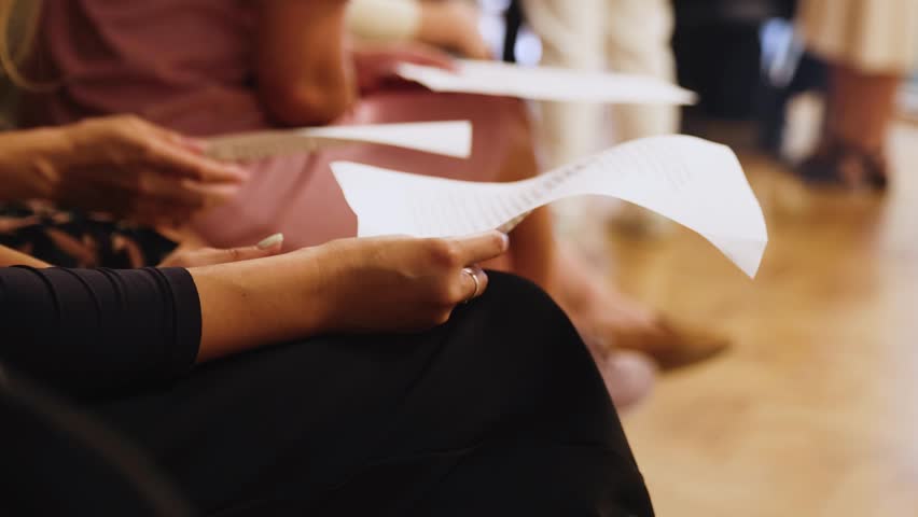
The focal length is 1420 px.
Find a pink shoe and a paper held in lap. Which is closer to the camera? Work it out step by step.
Pink shoe: at (627, 377), depth ≈ 147.2 cm
Paper held in lap: at (613, 173), depth ≈ 86.8 cm
Compare the depths: 86.8 < 147.2
Closer: paper held in lap
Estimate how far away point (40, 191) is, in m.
1.043
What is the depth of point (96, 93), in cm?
112.2
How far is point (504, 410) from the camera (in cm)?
81.9
